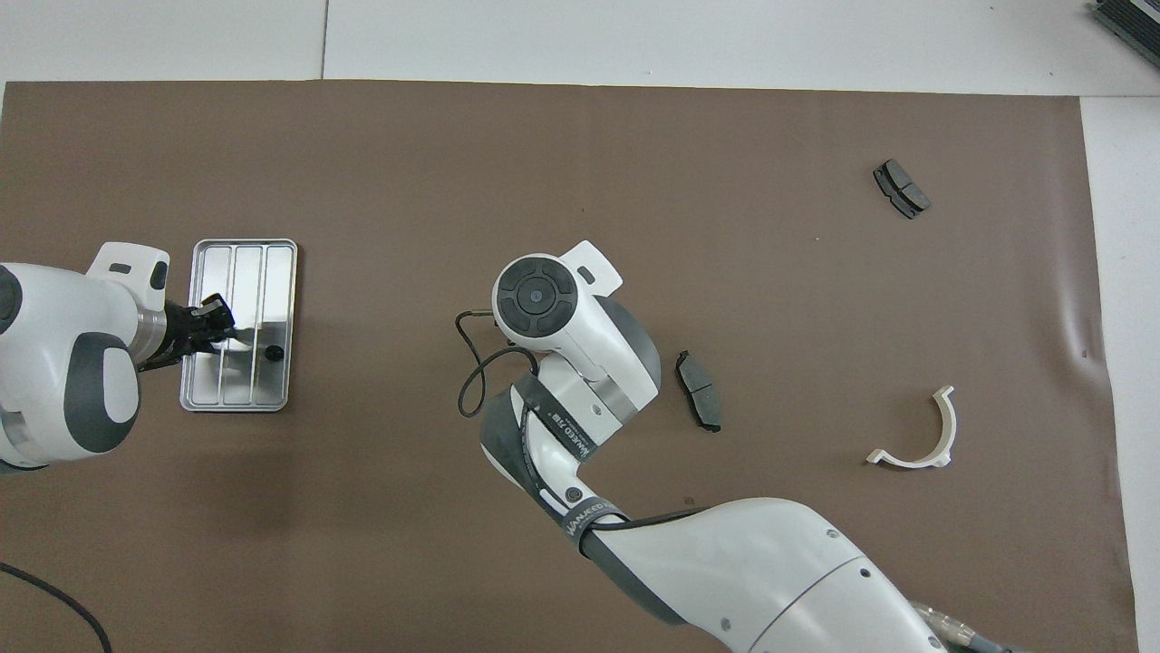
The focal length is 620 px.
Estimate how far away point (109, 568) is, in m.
0.822
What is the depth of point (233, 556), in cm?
82.1
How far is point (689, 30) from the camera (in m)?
0.949
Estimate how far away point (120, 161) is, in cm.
91.8
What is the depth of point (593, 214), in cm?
90.2
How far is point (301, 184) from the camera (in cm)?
89.8
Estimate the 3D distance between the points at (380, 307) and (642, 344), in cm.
48.2
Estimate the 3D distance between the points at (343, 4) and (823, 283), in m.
0.829
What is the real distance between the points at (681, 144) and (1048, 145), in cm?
54.9
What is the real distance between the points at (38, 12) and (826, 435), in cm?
133.0
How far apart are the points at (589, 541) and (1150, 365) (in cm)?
90.8
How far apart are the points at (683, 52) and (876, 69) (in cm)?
29.4
